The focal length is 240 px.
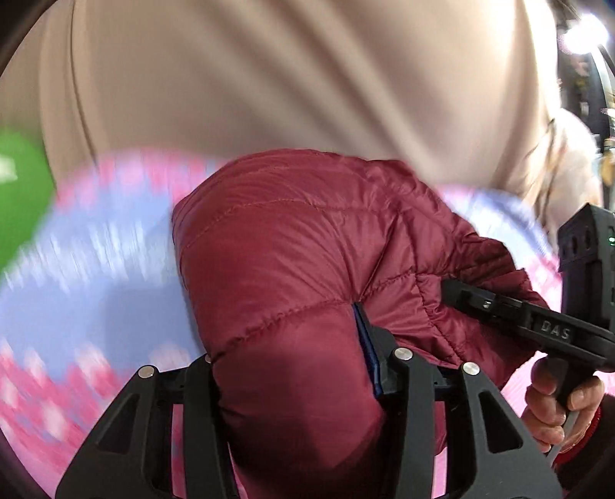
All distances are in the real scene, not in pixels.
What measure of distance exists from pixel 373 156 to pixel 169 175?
0.339 m

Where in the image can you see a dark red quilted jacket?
(292, 269)

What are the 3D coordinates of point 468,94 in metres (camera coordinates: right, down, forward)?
(0.336, -0.325, 0.323)

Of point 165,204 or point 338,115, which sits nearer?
point 165,204

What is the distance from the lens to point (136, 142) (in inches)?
9.95

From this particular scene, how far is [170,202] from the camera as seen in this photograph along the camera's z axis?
0.906ft

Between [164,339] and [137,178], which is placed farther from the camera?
[137,178]

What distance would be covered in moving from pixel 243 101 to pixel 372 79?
19.6cm

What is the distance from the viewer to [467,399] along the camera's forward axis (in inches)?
1.94

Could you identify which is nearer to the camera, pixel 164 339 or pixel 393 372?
pixel 393 372

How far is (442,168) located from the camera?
18.00 inches

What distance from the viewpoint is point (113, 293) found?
18.4 cm

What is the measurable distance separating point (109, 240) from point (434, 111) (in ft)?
1.818

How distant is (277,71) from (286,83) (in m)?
0.023

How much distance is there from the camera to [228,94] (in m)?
0.252

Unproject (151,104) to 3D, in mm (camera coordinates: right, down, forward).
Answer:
(-209, -197, 222)

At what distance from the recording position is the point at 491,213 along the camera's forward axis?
47.0 cm

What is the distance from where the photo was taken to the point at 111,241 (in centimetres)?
21.3
